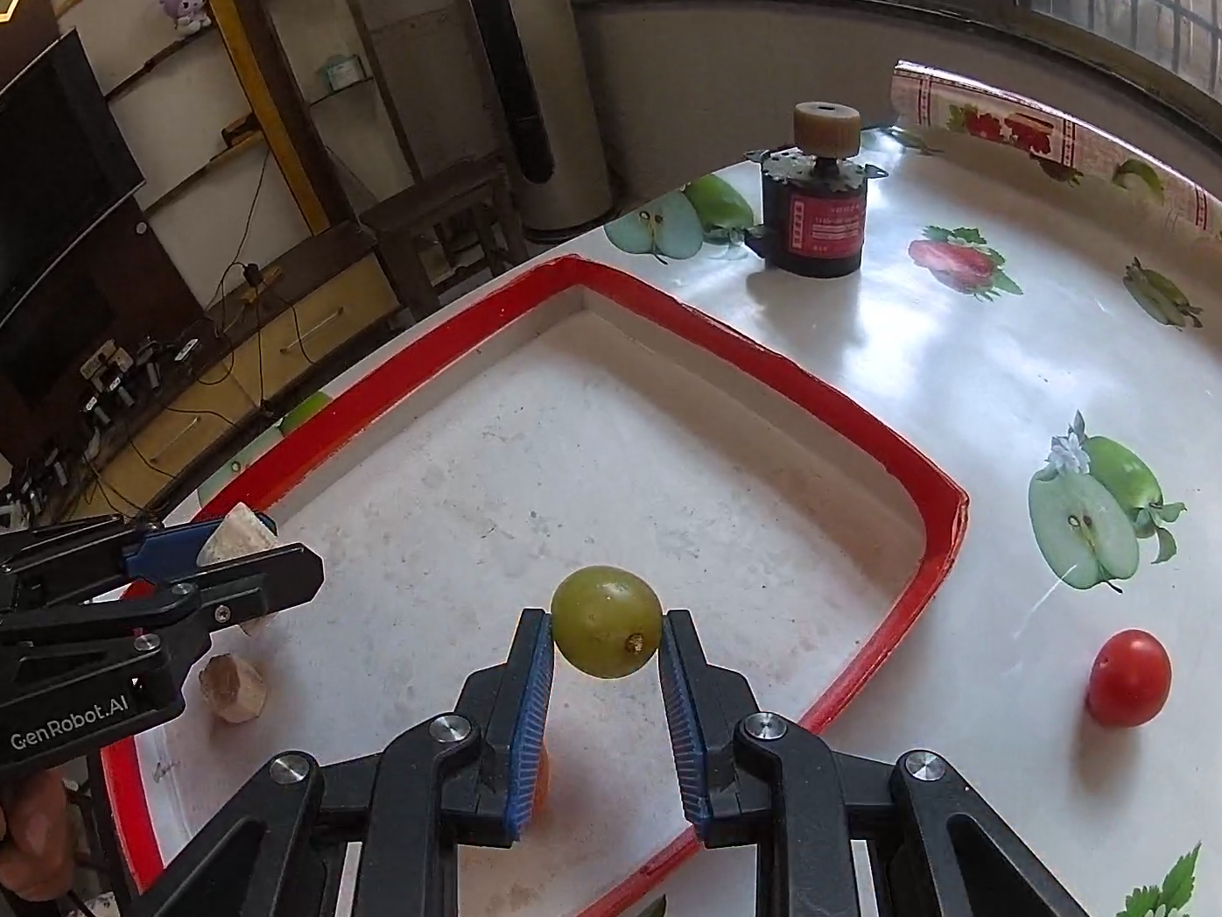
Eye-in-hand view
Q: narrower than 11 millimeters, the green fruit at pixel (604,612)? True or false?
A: false
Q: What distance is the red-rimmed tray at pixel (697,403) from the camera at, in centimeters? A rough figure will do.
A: 21 centimeters, roughly.
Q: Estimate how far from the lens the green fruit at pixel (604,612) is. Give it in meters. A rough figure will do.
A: It's about 0.11 meters away.
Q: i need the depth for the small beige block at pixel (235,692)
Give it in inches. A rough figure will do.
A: It's about 6 inches away.
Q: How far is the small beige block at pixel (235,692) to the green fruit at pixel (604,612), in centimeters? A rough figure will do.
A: Looks like 14 centimeters.
